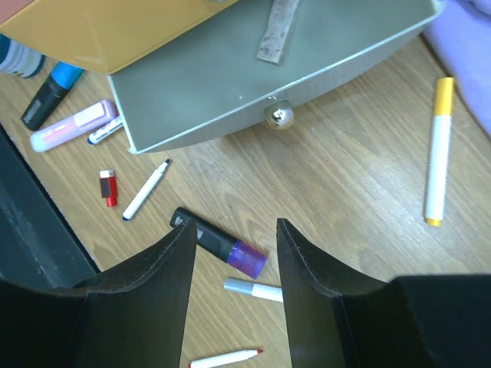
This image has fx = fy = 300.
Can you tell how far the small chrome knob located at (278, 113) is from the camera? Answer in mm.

222 millimetres

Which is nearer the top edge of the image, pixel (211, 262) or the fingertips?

the fingertips

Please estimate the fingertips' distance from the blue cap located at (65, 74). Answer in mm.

301 millimetres

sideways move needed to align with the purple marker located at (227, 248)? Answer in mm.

13 millimetres left

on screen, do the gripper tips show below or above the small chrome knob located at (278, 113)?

below

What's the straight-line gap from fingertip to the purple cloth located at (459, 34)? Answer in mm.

231 millimetres

